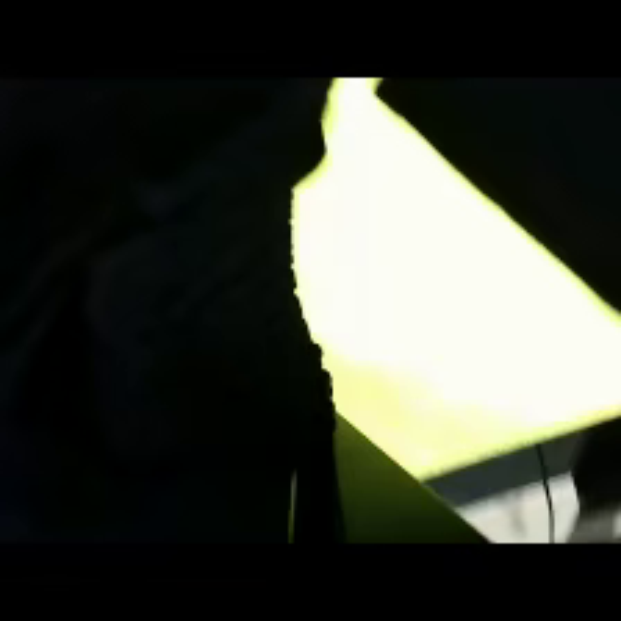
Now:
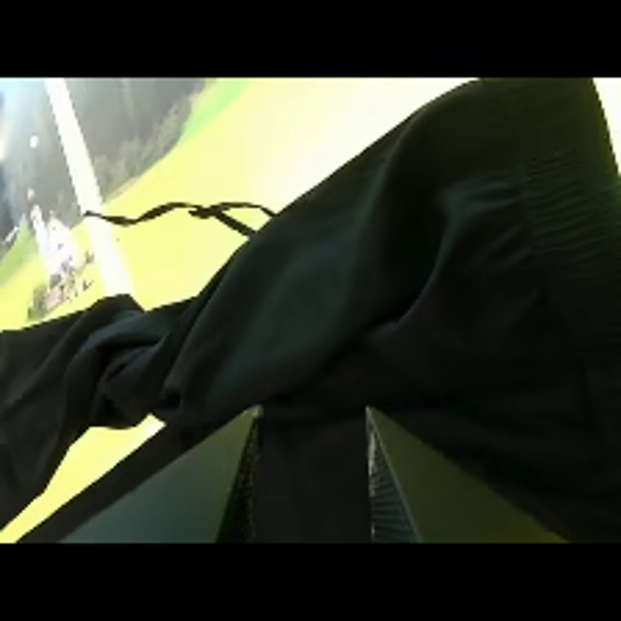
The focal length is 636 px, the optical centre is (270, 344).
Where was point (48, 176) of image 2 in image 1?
out of view
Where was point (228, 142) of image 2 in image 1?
out of view
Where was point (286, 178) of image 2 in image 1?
out of view
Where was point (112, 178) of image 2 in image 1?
out of view
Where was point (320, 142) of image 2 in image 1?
out of view
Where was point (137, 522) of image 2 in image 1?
on the gripper
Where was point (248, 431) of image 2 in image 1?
on the gripper
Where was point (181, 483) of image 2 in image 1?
on the gripper
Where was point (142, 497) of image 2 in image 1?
on the gripper
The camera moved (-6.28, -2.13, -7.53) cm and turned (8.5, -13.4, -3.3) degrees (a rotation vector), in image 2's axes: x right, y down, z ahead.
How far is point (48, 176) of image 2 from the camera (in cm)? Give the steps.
Match in image 1: out of view, so can't triangulate
Depth by eye ≈ 60.5 cm
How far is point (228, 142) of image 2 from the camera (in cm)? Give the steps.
Match in image 1: out of view, so can't triangulate
Depth by eye ≈ 47.5 cm
